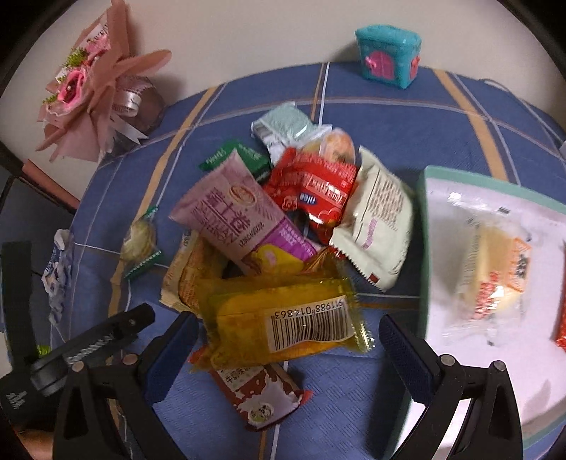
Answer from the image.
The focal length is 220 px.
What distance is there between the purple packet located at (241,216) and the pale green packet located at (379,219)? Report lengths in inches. As the crow flies, the purple packet located at (241,216) to the pale green packet located at (379,219) is 3.3 inches.
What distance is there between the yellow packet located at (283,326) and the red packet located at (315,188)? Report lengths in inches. As the crow flies, the yellow packet located at (283,326) to the red packet located at (315,188) is 3.4 inches.
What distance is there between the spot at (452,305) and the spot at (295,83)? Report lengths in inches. As the crow flies, the spot at (452,305) to the spot at (295,83) is 13.3 inches.
